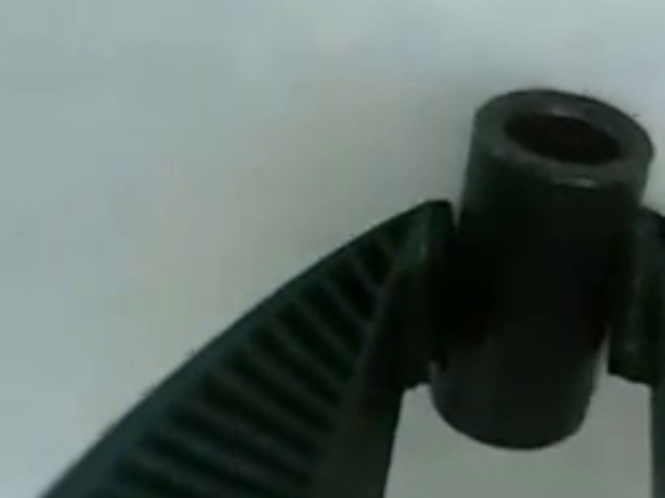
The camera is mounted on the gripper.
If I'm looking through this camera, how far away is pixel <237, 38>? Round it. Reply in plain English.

Around 14 cm.

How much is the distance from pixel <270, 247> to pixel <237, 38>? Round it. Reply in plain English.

Around 3 cm, point to point.

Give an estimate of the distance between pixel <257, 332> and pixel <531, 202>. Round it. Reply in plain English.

Best guess: 3 cm.

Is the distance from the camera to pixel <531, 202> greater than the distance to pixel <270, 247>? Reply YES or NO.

NO.

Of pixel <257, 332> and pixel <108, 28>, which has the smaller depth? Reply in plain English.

Pretty sure it's pixel <257, 332>.

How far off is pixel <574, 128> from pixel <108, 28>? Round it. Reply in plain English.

Estimated: 6 cm.

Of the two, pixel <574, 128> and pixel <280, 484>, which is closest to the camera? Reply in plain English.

Pretty sure it's pixel <280, 484>.

